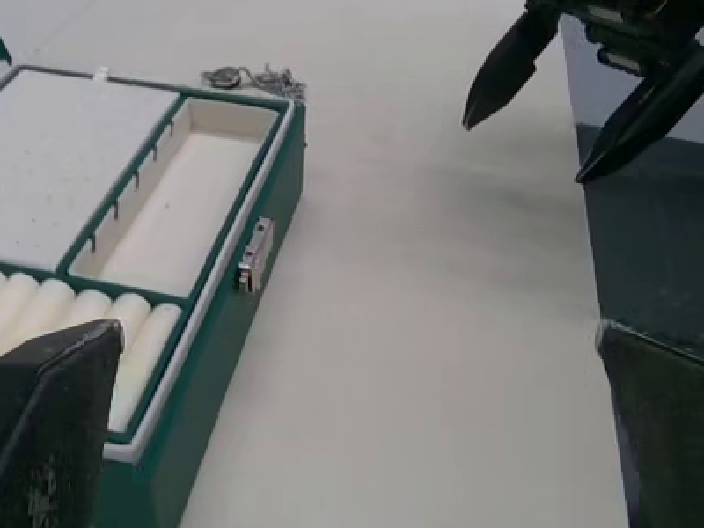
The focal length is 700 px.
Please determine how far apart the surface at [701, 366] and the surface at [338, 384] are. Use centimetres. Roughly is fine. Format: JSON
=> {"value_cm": 23}
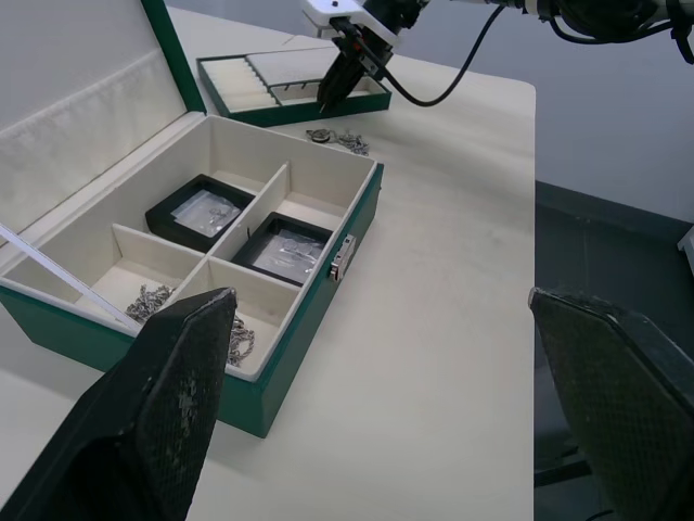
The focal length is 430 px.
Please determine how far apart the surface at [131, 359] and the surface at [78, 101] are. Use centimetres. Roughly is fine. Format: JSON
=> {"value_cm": 30}
